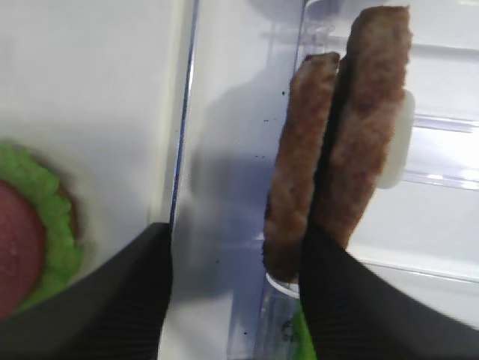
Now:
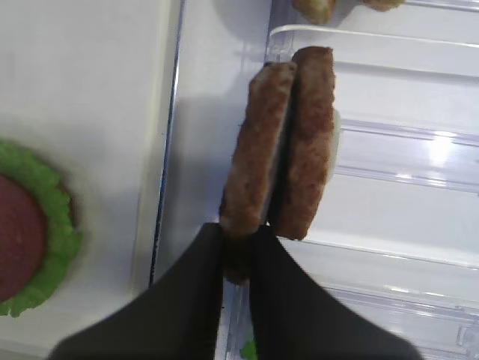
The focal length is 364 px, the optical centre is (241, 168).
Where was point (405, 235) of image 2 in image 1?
[469, 254]
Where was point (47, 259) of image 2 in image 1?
[45, 275]
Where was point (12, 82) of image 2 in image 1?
[9, 73]
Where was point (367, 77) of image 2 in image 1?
[423, 60]
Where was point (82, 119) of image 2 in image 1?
[86, 114]
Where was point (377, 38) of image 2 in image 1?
[436, 13]
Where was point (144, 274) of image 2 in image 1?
hidden
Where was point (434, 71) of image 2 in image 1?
out of view
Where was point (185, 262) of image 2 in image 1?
on the gripper
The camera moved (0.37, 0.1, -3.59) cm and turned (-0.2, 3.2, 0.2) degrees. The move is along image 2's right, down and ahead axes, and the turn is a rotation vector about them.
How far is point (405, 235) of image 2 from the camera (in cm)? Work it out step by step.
Match in image 1: (469, 254)
Lens distortion: small
Without the rotation = (469, 254) rotated by (0.2, -3.2, -0.2) degrees = (442, 249)
Parallax in x = 442 − 405 = 37 px
Pixels from centre = 442 − 241 = 201 px
Depth = (focal length × move right − pixels from centre × move ahead) / parallax = (364 × 0.37 − 201 × (-3.59)) / 37 = (134.68 − (-721.59)) / 37 = 856.27 / 37 = 23.1 cm
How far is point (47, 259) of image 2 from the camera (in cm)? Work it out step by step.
Match in image 1: (45, 275)
Lens distortion: small
Without the rotation = (45, 275) rotated by (0.2, -3.2, -0.2) degrees = (19, 278)
Parallax in x = 19 − 47 = -28 px
Pixels from centre = 19 − 241 = -222 px
Depth = (focal length × move right − pixels from centre × move ahead) / parallax = (364 × 0.37 − (-222) × (-3.59)) / (-28) = (134.68 − 796.98) / (-28) = -662.3 / (-28) = 23.7 cm
